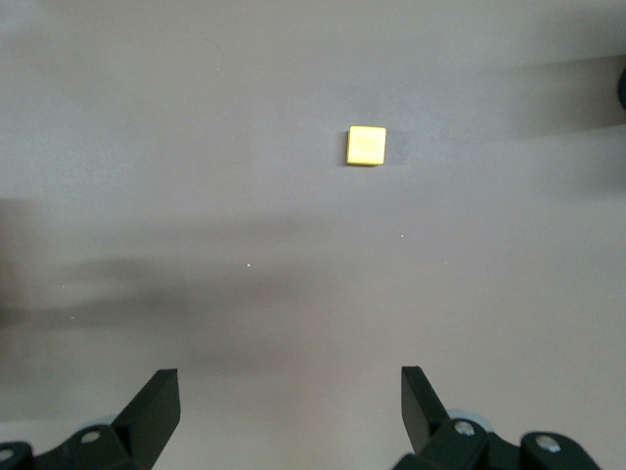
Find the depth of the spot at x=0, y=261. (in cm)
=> 62.1 centimeters
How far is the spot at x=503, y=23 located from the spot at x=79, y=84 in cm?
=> 63.3 centimeters
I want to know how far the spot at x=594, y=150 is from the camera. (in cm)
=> 55.9 centimeters
